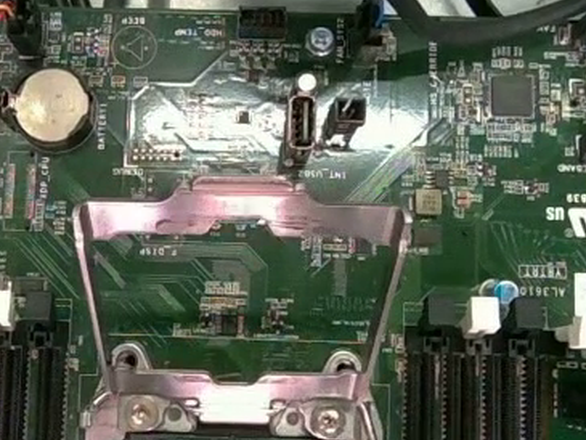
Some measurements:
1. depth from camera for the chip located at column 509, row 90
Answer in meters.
I'd say 0.170m.
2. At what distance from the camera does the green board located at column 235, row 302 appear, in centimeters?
Approximately 16.6cm.
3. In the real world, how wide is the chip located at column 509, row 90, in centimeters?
Looks like 1.1cm.
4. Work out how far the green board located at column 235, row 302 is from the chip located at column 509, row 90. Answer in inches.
roughly 3.7in
